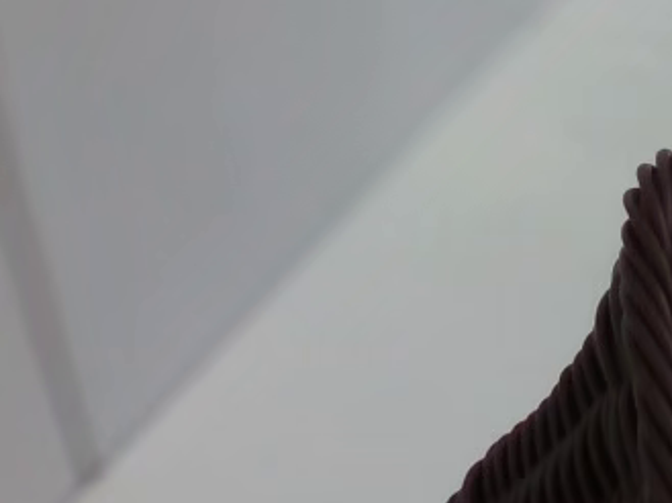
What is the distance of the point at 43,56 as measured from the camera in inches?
16.67

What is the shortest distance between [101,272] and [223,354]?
121 mm

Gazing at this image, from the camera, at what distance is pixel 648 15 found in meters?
0.821

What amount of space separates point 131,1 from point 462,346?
23.3 cm

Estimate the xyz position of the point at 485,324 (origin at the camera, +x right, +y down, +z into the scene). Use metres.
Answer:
(0.072, 0.035, 0.596)

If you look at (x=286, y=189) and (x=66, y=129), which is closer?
(x=66, y=129)

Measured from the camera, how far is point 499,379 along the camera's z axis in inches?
22.33

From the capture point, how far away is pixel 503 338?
58.8 centimetres

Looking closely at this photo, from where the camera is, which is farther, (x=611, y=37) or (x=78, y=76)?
(x=611, y=37)

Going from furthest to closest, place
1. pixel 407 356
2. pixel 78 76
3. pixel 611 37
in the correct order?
pixel 611 37, pixel 407 356, pixel 78 76

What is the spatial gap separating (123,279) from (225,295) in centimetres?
8.9

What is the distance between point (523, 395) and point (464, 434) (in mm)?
34

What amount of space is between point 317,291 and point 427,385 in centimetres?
8.9

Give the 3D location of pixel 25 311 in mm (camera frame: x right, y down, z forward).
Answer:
(-111, 21, 455)

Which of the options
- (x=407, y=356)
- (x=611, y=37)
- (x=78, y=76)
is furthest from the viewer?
(x=611, y=37)

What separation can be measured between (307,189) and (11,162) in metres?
0.217

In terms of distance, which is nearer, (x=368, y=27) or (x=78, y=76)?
(x=78, y=76)

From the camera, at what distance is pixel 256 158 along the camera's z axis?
1.869 ft

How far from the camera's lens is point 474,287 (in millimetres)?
619

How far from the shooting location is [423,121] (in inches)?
28.05

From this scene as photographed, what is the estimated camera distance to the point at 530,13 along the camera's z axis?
78.6 cm

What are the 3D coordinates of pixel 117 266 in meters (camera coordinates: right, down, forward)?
(-0.086, 0.006, 0.494)

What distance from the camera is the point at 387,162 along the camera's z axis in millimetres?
684
